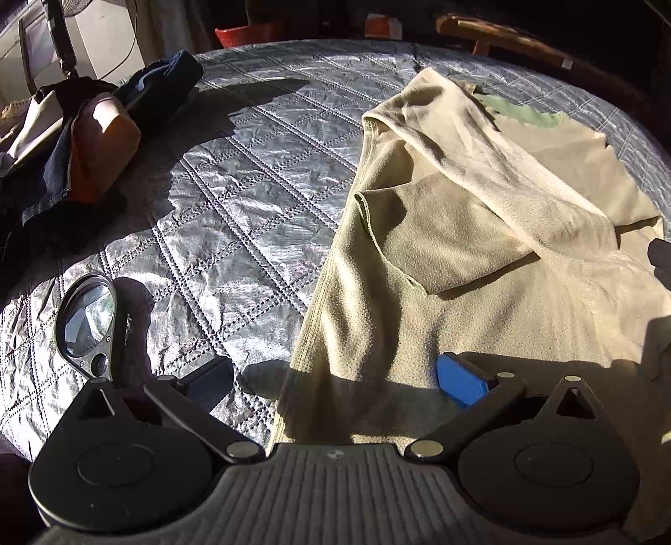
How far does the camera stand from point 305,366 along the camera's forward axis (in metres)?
0.14

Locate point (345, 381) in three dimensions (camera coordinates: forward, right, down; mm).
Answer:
(142, 6, 45)

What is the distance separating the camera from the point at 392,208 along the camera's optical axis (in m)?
0.20

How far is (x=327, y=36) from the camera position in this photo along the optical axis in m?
0.82

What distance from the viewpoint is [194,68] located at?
27.5cm

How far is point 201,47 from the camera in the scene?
0.79 m

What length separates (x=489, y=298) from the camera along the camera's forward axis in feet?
0.53

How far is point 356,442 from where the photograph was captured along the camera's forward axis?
0.426ft

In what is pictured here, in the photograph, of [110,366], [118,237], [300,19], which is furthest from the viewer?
[300,19]

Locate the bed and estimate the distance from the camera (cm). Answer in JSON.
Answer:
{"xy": [235, 201], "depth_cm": 21.5}

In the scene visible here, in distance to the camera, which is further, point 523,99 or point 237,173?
point 523,99

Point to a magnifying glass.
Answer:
[86,321]

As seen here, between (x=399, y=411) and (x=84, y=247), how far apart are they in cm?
27.0

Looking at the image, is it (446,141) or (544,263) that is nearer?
(544,263)

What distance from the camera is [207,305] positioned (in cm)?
17.4

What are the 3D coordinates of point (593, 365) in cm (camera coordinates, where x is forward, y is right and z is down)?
(13.6, 15.7, 4.8)

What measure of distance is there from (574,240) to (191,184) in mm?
298

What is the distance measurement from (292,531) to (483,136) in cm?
30.1

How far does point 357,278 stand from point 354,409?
66mm
